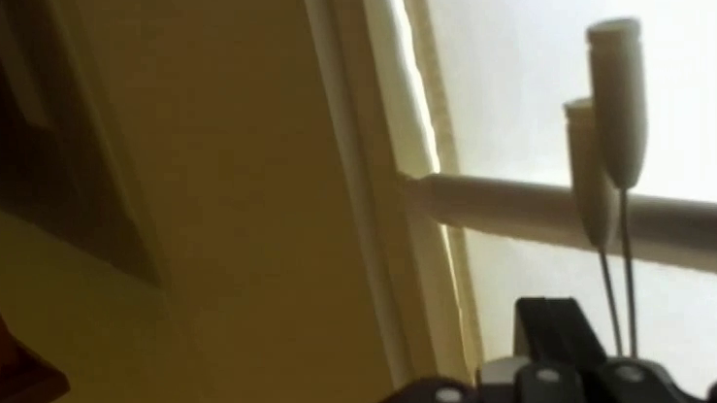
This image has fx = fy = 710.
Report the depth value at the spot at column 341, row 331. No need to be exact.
Maybe 25 cm.

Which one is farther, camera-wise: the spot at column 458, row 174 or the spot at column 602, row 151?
I think the spot at column 458, row 174.

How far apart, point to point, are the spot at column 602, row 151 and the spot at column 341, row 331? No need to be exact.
Approximately 13 cm.

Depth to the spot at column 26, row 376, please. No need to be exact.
It's 38 cm away.

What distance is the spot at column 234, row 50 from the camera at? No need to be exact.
23 cm or so.

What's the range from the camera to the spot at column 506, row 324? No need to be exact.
It's 21 cm away.

